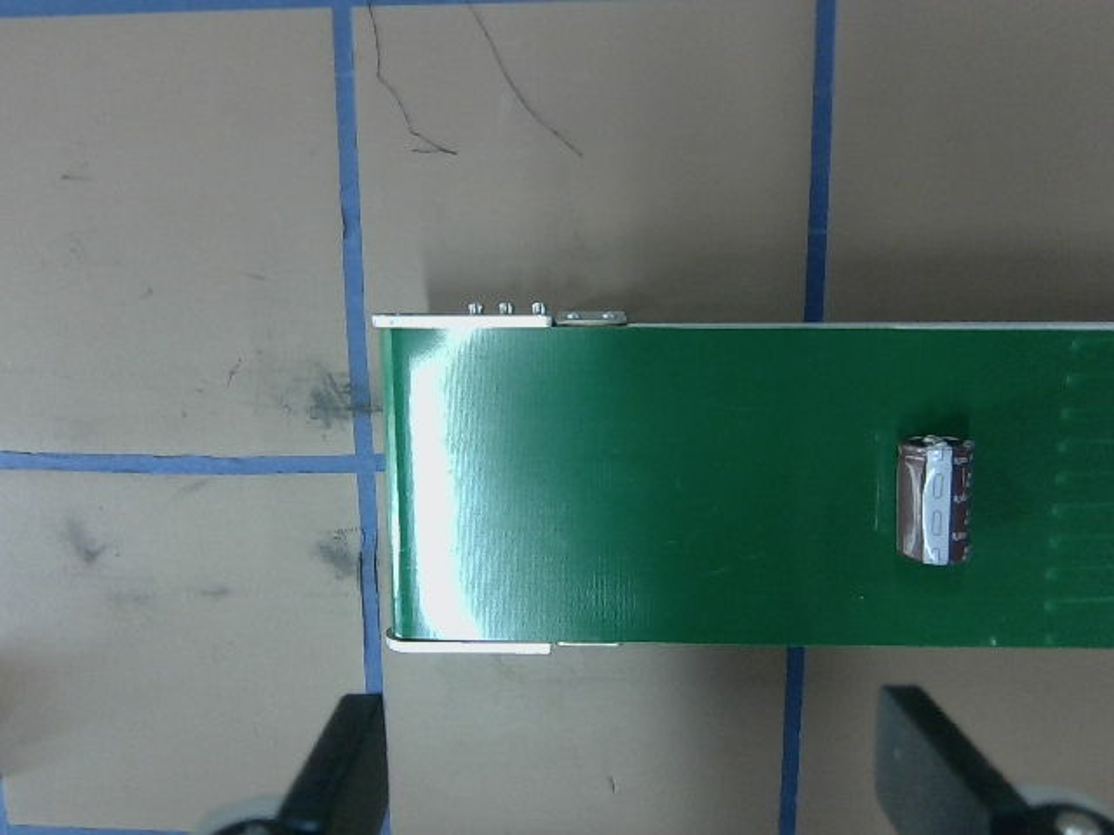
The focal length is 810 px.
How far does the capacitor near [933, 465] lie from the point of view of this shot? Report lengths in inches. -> I'd estimate 13.6 in.
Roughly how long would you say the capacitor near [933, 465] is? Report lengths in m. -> Estimated 0.056 m.
